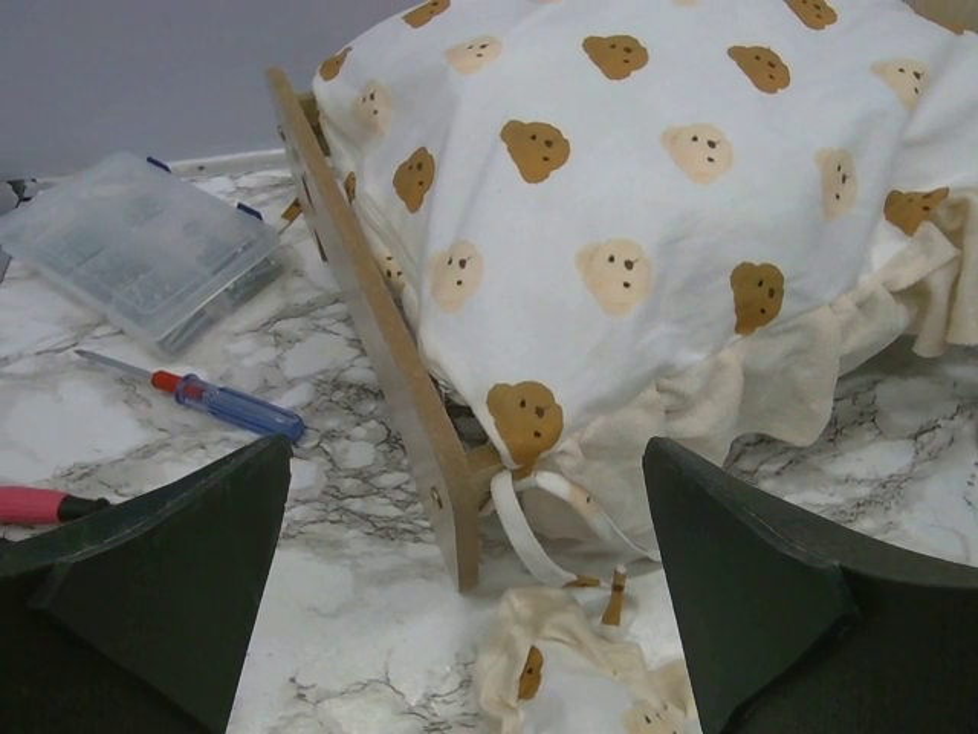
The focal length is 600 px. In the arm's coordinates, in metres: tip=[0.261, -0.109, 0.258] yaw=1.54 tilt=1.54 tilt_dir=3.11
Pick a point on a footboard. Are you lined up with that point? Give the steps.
Footboard: at (446, 480)
Where the gripper would land if lowered vertically: (470, 669)
Offset right in the picture: about -0.010 m
Offset up in the picture: about 0.046 m
Picture right, in the arm's axes = (cos(yaw), sin(yaw)) = (cos(1.54), sin(1.54)) = (0.031, 1.000)
Picture up, in the arm's axes = (-sin(yaw), cos(yaw)) = (-1.000, 0.031)
Move = offset right * picture right + offset up * picture up = -0.010 * (0.031, 1.000) + 0.046 * (-1.000, 0.031) = (-0.046, -0.009) m
New position = tip + move = (0.261, -0.109) + (-0.046, -0.009) = (0.215, -0.118) m
Distance to move = sqrt((-0.046)^2 + (-0.009)^2) = 0.047 m
Lined up (within 0.02 m)? 0.047 >= 0.02, so no
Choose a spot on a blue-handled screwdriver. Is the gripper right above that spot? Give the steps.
Blue-handled screwdriver: at (225, 404)
Where the gripper would land if lowered vertically: (470, 669)
Offset right in the picture: about -0.177 m
Offset up in the picture: about 0.168 m
Picture right, in the arm's axes = (cos(yaw), sin(yaw)) = (cos(1.54), sin(1.54)) = (0.031, 1.000)
Picture up, in the arm's axes = (-sin(yaw), cos(yaw)) = (-1.000, 0.031)
Move = offset right * picture right + offset up * picture up = -0.177 * (0.031, 1.000) + 0.168 * (-1.000, 0.031) = (-0.173, -0.172) m
New position = tip + move = (0.261, -0.109) + (-0.173, -0.172) = (0.088, -0.281) m
Distance to move = sqrt((-0.173)^2 + (-0.172)^2) = 0.244 m
Lined up (within 0.02 m)? 0.244 >= 0.02, so no
